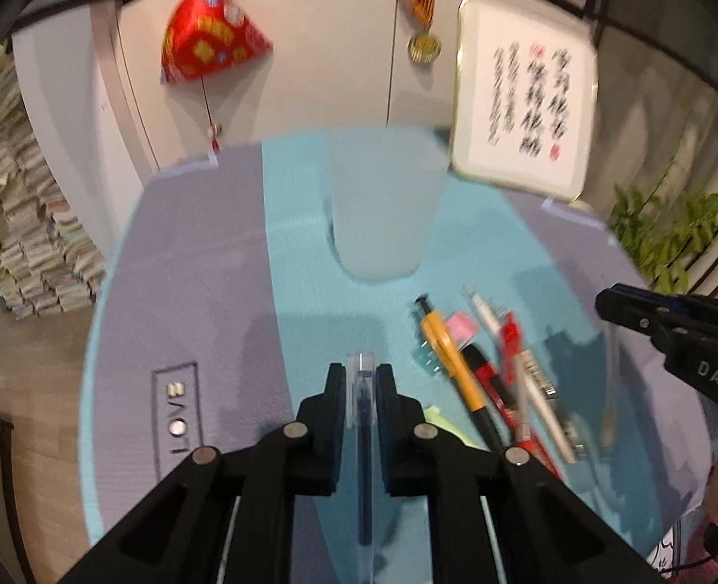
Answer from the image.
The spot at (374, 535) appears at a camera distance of 12.2 centimetres.
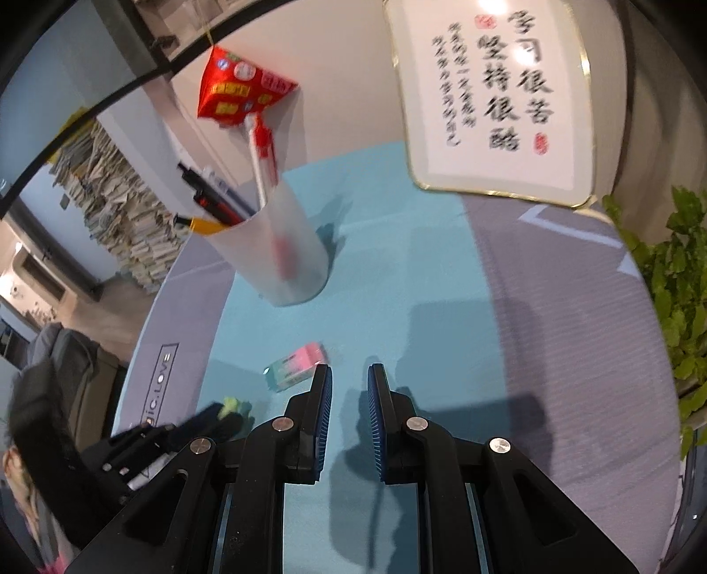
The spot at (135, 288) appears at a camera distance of 163.4 centimetres.
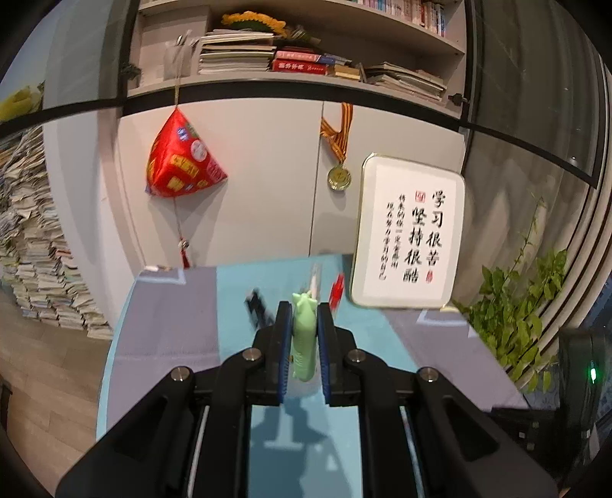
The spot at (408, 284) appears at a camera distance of 35.7 centimetres.
